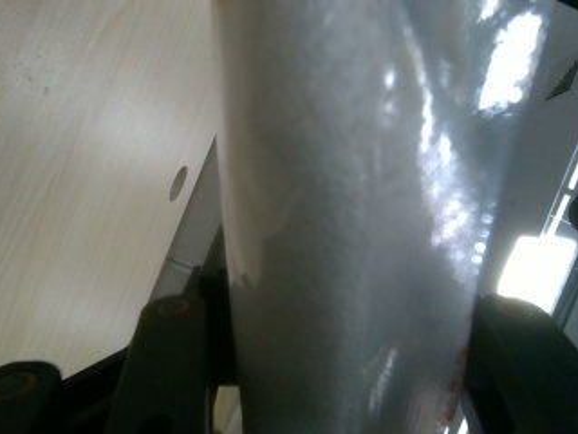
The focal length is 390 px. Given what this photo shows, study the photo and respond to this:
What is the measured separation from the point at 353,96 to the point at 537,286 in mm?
2919

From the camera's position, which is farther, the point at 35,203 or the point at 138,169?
the point at 138,169

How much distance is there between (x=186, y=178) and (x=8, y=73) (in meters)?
0.398

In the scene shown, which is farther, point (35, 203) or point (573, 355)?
point (35, 203)

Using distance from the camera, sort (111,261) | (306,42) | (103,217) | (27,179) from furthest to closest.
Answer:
(111,261) → (103,217) → (27,179) → (306,42)

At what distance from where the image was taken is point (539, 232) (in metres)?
2.583

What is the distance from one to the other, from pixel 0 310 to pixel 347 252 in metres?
0.279

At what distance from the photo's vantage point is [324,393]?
69 millimetres

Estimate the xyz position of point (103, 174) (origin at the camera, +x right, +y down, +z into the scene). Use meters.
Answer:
(-0.147, -0.034, 0.310)

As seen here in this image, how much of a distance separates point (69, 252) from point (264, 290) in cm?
29.7

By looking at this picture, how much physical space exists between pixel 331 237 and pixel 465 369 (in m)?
0.037

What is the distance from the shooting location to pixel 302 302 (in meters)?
0.065

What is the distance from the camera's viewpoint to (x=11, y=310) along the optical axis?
0.264 m

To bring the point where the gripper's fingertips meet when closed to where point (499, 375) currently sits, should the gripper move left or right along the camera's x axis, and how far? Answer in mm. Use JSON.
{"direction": "right", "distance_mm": 27}

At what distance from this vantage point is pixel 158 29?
29.7 centimetres

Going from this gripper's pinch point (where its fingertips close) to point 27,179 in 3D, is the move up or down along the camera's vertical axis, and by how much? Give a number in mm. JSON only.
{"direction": "up", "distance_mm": 28}

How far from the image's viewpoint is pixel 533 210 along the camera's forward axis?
261.0 cm

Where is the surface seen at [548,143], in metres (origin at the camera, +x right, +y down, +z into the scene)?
(1.710, -0.483, 2.600)

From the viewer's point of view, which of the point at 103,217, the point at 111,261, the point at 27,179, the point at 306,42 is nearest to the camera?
the point at 306,42

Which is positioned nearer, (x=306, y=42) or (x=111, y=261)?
(x=306, y=42)

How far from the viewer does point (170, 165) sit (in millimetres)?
470

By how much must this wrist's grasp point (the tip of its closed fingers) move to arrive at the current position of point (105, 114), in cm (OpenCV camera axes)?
(-13.6, -7.9, 16.2)

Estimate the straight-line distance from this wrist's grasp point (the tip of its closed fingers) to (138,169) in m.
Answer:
0.307

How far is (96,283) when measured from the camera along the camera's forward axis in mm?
394

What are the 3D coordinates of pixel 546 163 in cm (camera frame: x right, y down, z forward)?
(169.4, -35.1, 259.4)

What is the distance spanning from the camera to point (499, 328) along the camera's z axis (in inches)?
2.66

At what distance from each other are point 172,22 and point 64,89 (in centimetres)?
13.3
